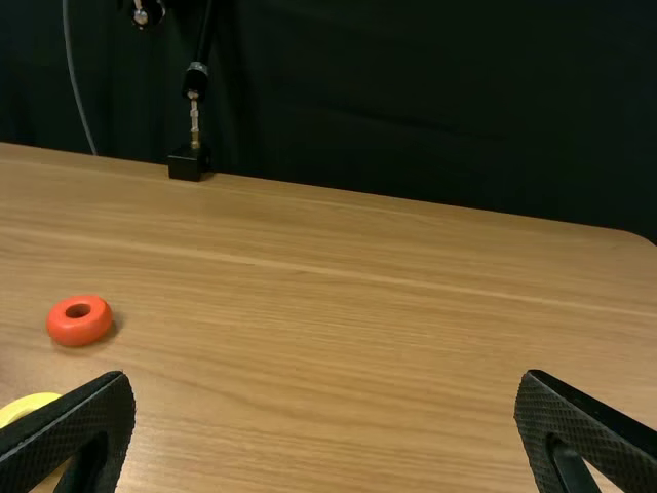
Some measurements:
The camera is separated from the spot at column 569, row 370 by 34 centimeters.
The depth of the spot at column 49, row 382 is 27 centimeters.
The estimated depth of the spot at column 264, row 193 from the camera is 57 centimeters.
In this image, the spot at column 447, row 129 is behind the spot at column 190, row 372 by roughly 36 centimeters.
